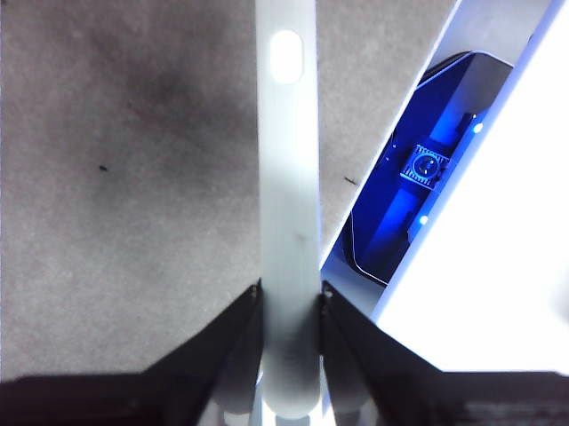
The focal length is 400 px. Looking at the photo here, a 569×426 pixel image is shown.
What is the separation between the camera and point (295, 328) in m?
0.12

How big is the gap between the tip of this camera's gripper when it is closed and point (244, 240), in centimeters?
13.2

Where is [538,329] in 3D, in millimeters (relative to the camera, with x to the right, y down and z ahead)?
(154, 72, 252)

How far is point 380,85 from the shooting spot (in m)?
0.24

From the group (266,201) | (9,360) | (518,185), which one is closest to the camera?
(266,201)

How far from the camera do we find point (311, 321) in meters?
0.12

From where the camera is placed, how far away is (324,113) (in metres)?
0.25

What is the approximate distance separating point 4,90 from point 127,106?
84mm

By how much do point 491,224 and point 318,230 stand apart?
0.17 meters

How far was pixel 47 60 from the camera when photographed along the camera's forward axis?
25.8 centimetres

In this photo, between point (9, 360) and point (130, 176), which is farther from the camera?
point (9, 360)

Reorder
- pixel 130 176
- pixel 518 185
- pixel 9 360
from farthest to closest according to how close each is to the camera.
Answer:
pixel 9 360, pixel 130 176, pixel 518 185

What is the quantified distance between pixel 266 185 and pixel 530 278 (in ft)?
0.68

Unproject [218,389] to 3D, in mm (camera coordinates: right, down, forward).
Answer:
(-14, 35, 80)

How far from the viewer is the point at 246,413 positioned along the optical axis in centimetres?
10.6

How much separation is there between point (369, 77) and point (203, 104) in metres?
0.10

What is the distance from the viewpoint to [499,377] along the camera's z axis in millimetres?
57

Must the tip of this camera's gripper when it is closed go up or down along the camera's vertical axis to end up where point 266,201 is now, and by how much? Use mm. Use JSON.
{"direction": "up", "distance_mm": 30}

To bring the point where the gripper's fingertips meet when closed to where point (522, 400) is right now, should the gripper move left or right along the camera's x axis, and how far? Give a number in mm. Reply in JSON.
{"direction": "right", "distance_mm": 30}

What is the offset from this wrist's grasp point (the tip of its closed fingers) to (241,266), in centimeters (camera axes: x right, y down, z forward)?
(-3.3, 0.8, 13.1)

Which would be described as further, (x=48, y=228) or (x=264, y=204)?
(x=48, y=228)

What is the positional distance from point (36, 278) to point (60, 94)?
0.408ft

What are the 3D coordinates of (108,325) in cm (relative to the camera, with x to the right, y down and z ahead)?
(-12.4, 7.6, 27.7)

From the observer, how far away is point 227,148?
25.4cm

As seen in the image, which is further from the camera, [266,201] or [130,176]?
[130,176]

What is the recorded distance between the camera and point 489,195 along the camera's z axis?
24.3cm

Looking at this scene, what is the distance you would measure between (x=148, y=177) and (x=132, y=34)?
0.289 feet
